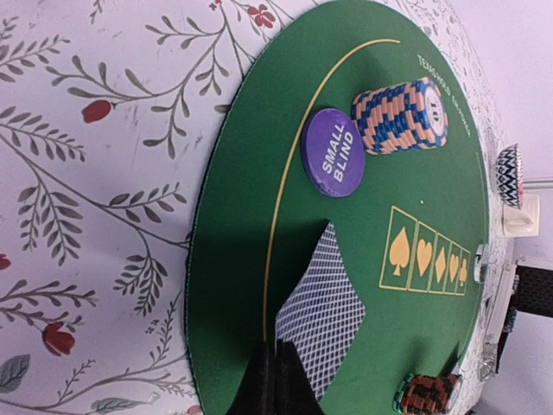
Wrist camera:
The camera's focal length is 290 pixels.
I'd like the distance from the camera to point (321, 169). Use mm. A rough figure will do. Number only. 142
How far off is point (241, 159) from whoever took this picture? Use mm. A rough figure will do. Number only. 119
Say which is more distant from the camera: point (305, 15) or point (131, 84). point (305, 15)
please estimate depth for point (395, 220)
Use mm. A rough figure will do. Number only. 192
Where along the depth axis is point (491, 162), counting from the camera? Use mm. A rough figure will do. Number only. 426
What is the depth value of point (240, 290)? Use mm. A rough figure will do. Number only. 118
distance from point (395, 220) to point (241, 159)? Use mm. A rough figure will do. Number only. 125
